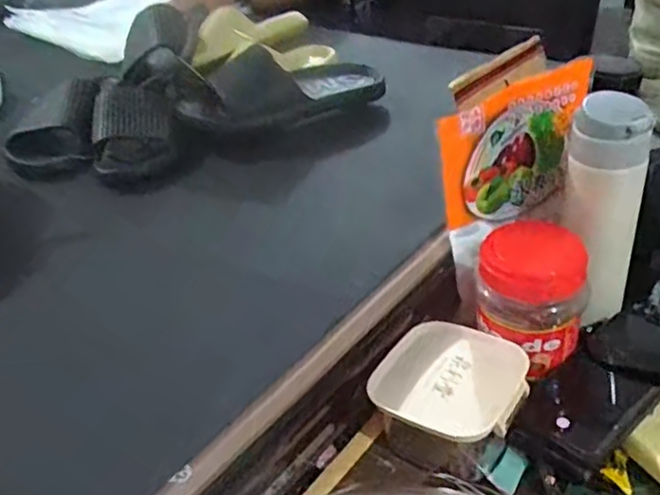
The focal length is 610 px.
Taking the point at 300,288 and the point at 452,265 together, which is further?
the point at 300,288

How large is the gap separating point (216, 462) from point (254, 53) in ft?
1.755

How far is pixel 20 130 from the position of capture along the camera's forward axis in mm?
768

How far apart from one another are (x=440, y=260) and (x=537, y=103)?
16.6cm

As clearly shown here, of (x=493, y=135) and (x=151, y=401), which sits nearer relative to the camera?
(x=493, y=135)

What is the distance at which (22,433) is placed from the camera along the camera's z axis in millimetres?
637

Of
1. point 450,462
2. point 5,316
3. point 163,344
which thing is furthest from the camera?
point 163,344

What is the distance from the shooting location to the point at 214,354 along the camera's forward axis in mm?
784

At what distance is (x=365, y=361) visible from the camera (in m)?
0.496

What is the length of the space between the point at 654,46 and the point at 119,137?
2109mm

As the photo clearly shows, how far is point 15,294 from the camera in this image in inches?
22.44

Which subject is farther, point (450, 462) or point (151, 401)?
point (151, 401)

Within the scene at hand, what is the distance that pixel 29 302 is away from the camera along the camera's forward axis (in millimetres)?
586

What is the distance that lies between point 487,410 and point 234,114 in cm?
49.6

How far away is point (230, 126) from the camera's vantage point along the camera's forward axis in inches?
30.50

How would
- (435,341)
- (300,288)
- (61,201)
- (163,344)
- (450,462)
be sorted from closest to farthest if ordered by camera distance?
(450,462) < (435,341) < (61,201) < (163,344) < (300,288)

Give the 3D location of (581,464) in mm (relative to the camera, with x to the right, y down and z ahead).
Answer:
(185, 160, 436)

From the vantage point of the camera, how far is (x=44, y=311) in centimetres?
60.3

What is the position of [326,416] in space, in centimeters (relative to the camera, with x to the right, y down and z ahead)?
(-0.2, 13.1, 47.1)

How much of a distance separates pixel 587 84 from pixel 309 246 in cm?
39.4

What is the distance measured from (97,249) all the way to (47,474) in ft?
0.823

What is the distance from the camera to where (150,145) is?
74.5 centimetres

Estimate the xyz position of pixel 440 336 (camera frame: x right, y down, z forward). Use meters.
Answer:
(0.096, 0.077, 0.524)
